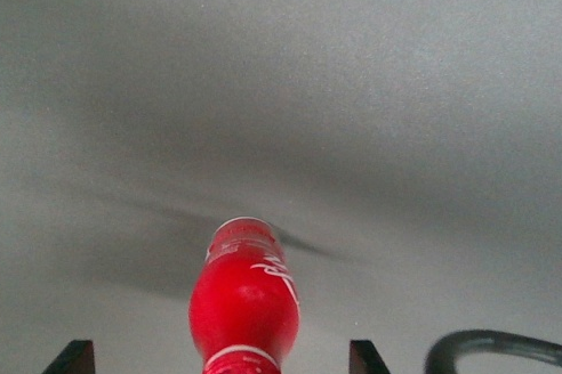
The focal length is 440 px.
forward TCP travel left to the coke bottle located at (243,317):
0.010 m
